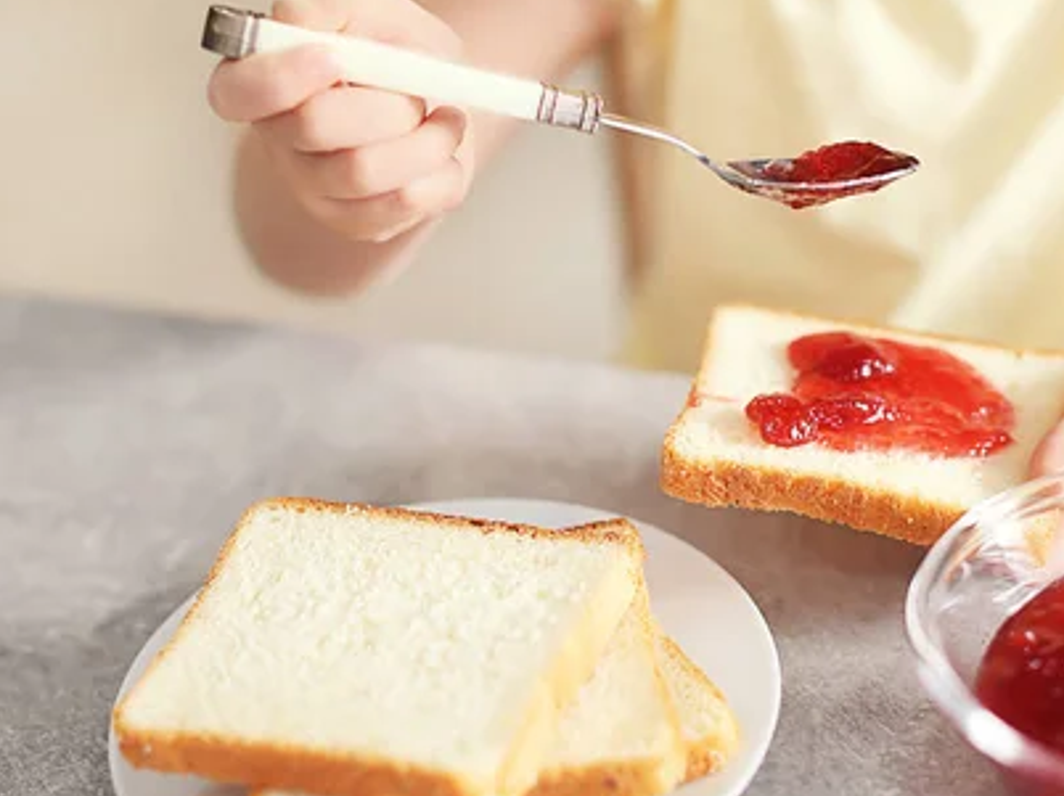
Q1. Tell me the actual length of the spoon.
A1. 6.5 inches

